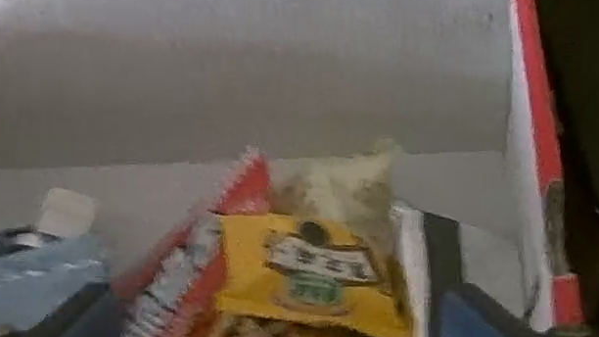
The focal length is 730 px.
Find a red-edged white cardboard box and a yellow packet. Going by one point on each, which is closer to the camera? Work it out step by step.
Red-edged white cardboard box: pixel (127, 94), depth: about 31.1 cm
Yellow packet: pixel (296, 271), depth: about 20.8 cm
Compare the depths: 20.8 < 31.1
Answer: yellow packet
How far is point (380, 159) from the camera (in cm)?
28.2
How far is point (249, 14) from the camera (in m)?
0.272
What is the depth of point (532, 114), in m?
0.203
